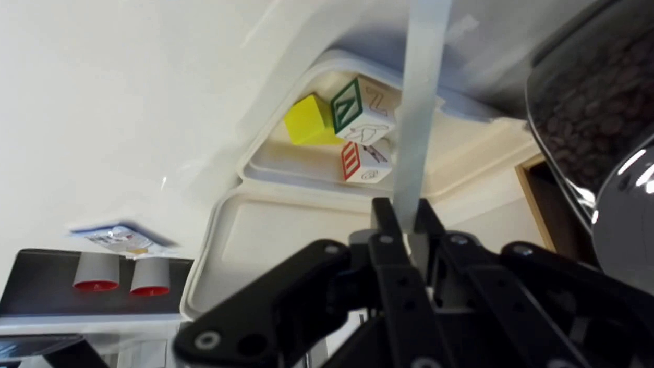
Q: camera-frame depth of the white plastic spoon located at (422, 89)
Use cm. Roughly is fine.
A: roughly 13cm
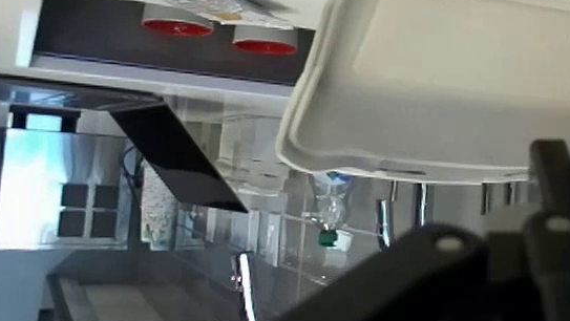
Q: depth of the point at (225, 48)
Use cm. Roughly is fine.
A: roughly 117cm
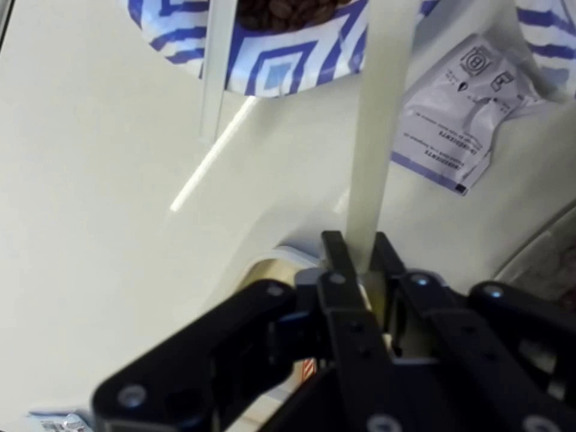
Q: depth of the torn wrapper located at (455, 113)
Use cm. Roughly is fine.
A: roughly 22cm
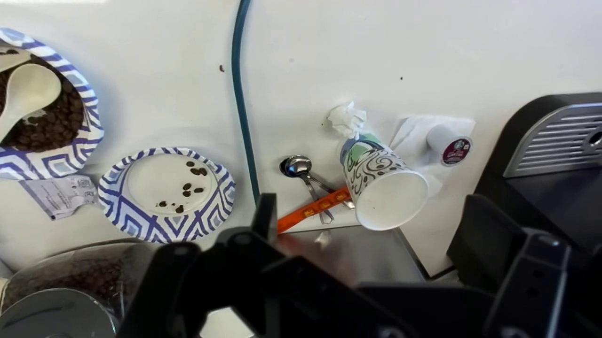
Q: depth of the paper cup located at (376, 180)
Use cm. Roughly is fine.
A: roughly 36cm
